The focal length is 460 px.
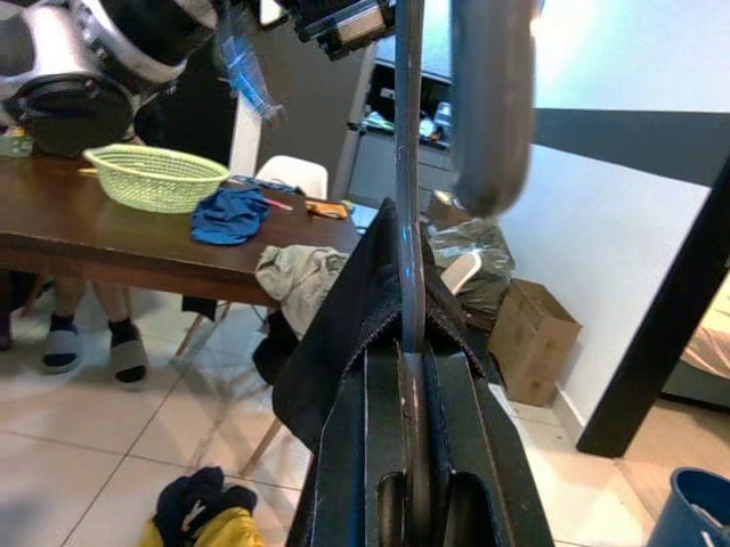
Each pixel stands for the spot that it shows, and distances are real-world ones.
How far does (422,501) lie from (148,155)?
1.113 meters

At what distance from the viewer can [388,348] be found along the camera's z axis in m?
0.085

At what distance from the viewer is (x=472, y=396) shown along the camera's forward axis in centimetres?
7.6

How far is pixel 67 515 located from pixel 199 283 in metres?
0.655

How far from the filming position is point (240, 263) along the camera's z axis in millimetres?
834

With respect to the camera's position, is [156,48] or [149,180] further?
[149,180]

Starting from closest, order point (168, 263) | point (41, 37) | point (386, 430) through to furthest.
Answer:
1. point (386, 430)
2. point (41, 37)
3. point (168, 263)

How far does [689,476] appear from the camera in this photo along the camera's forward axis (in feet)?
3.891

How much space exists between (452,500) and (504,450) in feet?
0.040

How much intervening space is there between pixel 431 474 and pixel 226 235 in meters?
0.887

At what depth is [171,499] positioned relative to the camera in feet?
3.373

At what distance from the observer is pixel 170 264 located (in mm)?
796

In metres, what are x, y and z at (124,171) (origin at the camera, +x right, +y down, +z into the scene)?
(-0.457, -0.185, 0.878)

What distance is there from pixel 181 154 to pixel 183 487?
0.764 meters

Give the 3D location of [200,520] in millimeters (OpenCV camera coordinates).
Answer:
(-357, 551, 1001)

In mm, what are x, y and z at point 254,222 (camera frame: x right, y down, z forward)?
(-228, -95, 962)

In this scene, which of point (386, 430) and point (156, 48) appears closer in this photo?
point (386, 430)

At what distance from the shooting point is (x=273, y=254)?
2.723 feet

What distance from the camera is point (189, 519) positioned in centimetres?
100.4

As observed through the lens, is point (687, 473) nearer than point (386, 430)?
No

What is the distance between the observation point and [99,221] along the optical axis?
0.842 metres

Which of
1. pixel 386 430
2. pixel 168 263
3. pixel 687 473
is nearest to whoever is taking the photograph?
pixel 386 430

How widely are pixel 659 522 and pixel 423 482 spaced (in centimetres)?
145.4
